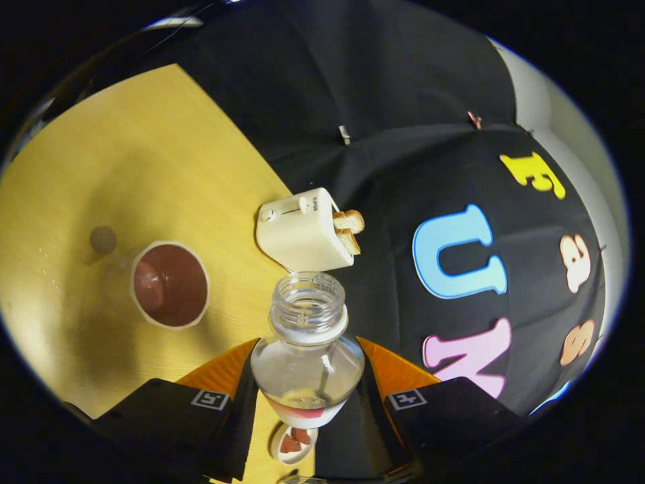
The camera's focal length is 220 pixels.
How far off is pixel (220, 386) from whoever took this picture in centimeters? 7.1 centimeters
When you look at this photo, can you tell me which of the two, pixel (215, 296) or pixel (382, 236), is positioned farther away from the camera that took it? Pixel (382, 236)
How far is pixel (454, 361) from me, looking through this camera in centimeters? 41.4 centimeters
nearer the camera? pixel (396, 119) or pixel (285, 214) Pixel (285, 214)
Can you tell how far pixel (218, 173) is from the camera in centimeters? 40.7 centimeters
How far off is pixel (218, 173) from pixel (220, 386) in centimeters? 45.0 centimeters
